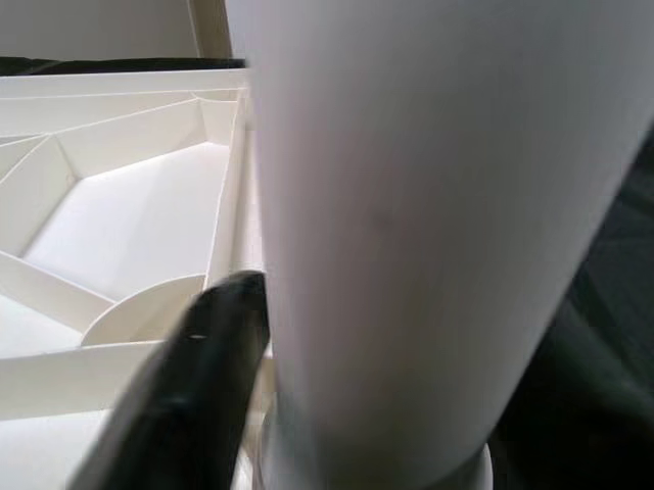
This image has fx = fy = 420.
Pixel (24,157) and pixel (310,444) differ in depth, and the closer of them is pixel (310,444).
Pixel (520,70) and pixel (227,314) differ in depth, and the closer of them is pixel (520,70).
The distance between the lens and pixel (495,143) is 1.7in.
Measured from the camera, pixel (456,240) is 2.0in away.
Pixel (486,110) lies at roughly 1.7in from the camera.
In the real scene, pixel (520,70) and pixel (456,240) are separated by 0.8in, point to point.
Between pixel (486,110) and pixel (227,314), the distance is 2.0in.
